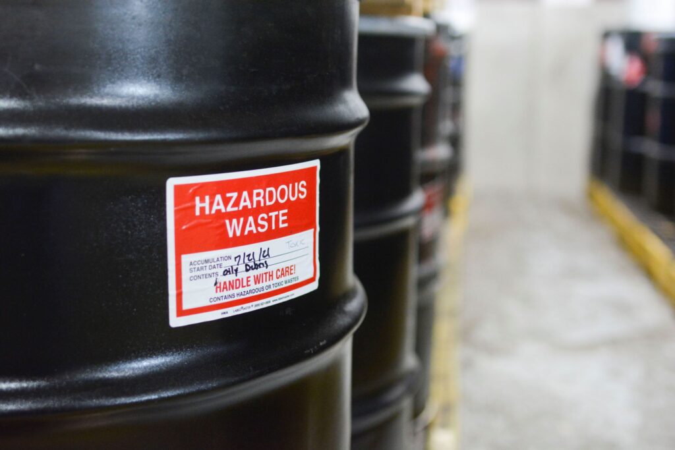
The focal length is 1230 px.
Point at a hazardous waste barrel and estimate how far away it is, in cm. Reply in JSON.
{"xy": [455, 106], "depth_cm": 477.8}
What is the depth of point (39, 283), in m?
1.338
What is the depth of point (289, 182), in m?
1.423
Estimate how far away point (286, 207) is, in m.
1.421
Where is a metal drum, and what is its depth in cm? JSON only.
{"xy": [433, 211], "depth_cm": 239.3}
